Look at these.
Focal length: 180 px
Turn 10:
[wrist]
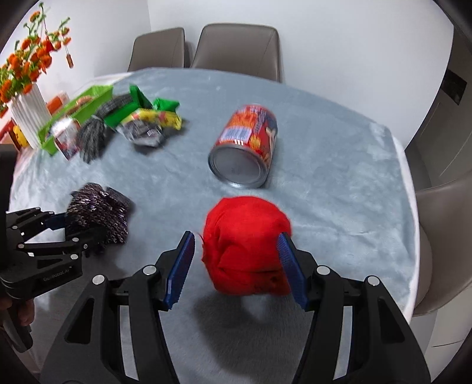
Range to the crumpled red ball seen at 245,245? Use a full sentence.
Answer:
The camera is 10.9 centimeters from the crumpled red ball seen at 245,245.
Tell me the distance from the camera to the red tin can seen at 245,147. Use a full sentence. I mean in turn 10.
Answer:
The camera is 16.2 centimeters from the red tin can seen at 245,147.
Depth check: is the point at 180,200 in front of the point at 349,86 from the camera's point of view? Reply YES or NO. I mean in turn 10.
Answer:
YES
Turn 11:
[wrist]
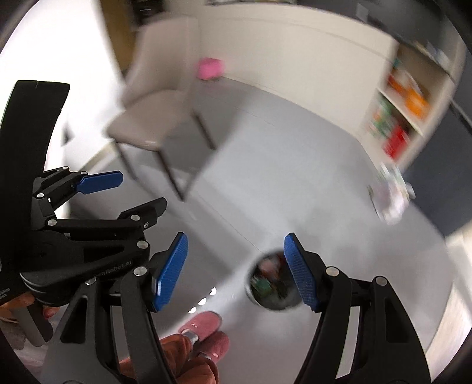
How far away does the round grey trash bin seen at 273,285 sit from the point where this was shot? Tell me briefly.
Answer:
Roughly 65.4 centimeters.
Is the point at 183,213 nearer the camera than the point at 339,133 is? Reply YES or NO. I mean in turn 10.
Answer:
YES
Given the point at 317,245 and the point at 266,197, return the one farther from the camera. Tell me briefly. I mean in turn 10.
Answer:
The point at 266,197 is the more distant one.
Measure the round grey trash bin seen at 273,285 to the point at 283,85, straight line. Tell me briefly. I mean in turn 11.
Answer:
Looks like 157.5 centimeters.
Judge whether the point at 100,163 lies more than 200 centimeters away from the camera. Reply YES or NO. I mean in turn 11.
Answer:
NO
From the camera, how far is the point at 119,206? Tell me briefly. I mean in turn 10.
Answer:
It's roughly 17.0 centimeters from the lens.
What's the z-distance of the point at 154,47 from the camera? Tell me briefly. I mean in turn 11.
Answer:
That's 65.9 centimeters.
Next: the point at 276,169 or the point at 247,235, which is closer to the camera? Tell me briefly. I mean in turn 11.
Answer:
The point at 247,235 is closer to the camera.
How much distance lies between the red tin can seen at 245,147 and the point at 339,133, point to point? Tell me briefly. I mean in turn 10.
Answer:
Close to 21.0 centimeters.
